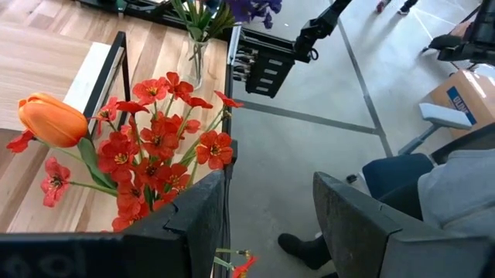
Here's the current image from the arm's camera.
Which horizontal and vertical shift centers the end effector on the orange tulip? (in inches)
5.9 in to the left; 0.3 in up

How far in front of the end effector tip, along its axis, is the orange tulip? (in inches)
roughly 2.9 in

